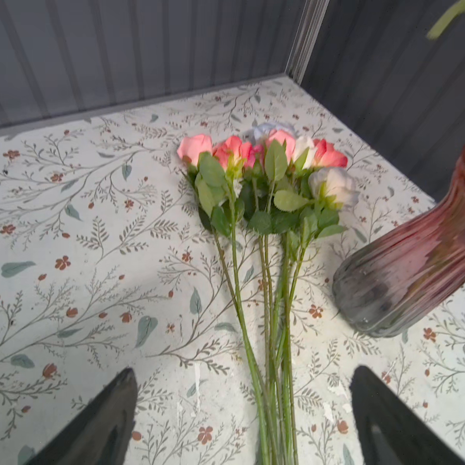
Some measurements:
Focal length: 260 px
To crop this photo so the pink ribbed vase stays in but the pink rose at column 198, row 144 is cut off, which side should I trim from, right or left?
Answer:
left
For an arm entering from the left edge of the camera's view, which of the pink ribbed vase or the pink rose at column 198, row 144 is first in line?
Answer:
the pink rose
Starting at the camera, which would the arm touch after the longer straight move, the pink ribbed vase or the pink rose at column 198, row 144?
Answer:
the pink rose
Suppose you tipped the photo onto its side so its top edge faced right. Which of the pink rose at column 198, row 144 or the pink ribbed vase would sit nearer the left edge?
Answer:
the pink ribbed vase
Scanning this photo from bottom to top, which do you reach first, the white rose at column 340, row 194 or the pink ribbed vase?
Answer:
the pink ribbed vase
